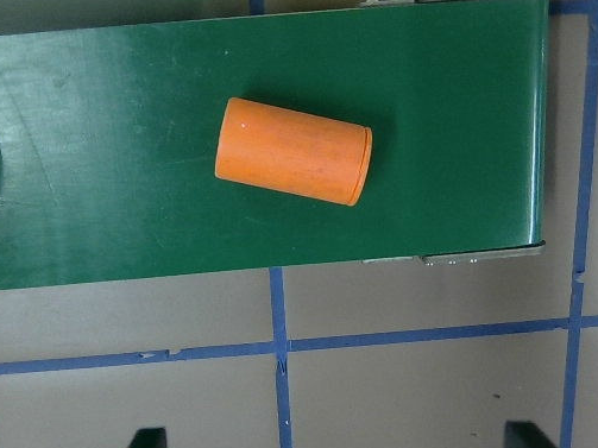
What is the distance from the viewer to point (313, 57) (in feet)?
1.071

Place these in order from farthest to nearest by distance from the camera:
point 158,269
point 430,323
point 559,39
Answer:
1. point 430,323
2. point 559,39
3. point 158,269

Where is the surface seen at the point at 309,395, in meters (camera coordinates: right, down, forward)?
(0.009, 0.140, 0.448)

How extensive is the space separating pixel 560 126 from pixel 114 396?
400mm

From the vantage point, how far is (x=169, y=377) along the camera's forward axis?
43.7cm

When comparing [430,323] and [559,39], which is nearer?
[559,39]

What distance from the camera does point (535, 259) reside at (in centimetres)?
43.3

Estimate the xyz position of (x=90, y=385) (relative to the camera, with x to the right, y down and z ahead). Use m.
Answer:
(-0.166, 0.129, 0.435)

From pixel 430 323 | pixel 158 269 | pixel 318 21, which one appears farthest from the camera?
pixel 430 323

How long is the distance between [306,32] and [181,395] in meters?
0.293

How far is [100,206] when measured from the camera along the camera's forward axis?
33.6 centimetres

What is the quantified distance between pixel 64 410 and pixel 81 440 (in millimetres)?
30

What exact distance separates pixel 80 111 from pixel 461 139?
229 millimetres

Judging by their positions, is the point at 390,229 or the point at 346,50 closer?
the point at 346,50

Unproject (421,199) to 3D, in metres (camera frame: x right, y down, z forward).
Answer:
(0.076, -0.016, 0.347)

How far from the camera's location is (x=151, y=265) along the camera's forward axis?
1.129 ft

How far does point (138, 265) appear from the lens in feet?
1.128

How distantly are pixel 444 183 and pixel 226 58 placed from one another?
15.2 centimetres

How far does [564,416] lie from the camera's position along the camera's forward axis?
0.467 meters

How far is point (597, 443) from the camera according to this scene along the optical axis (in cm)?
47.6

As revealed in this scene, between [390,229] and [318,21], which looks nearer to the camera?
[318,21]

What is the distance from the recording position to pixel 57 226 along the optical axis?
0.337 meters

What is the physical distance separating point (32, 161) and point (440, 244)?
0.255 meters
